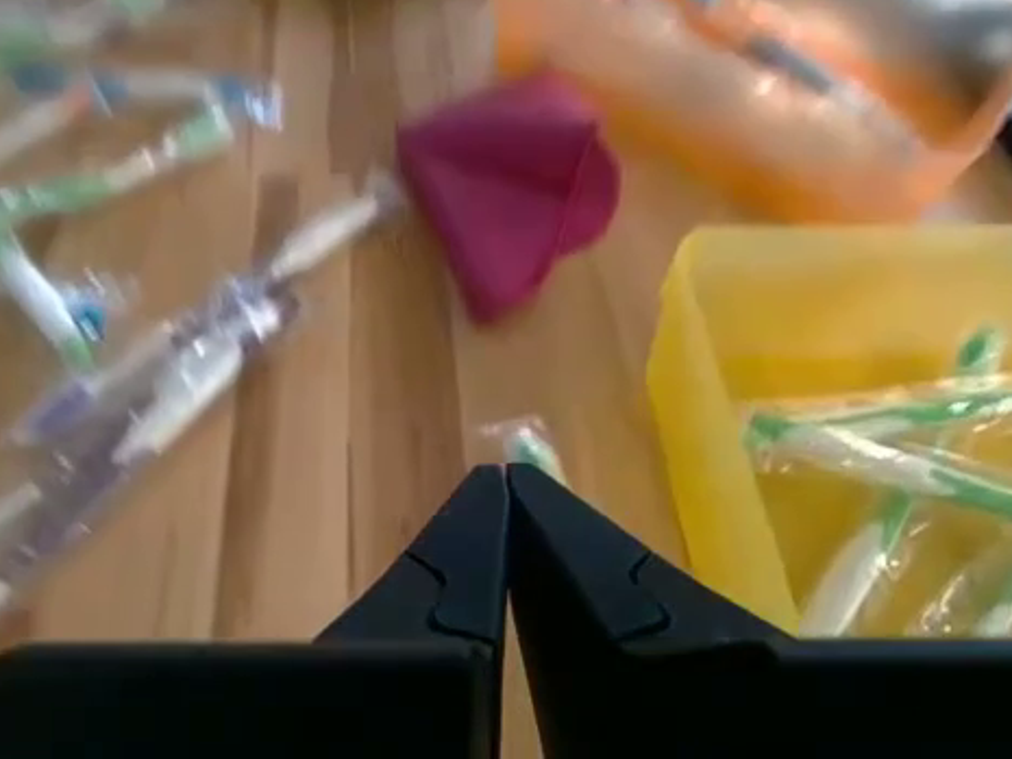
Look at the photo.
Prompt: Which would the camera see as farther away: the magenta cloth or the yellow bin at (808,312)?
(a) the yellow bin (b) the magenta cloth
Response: b

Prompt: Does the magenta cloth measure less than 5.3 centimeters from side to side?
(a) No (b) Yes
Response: a

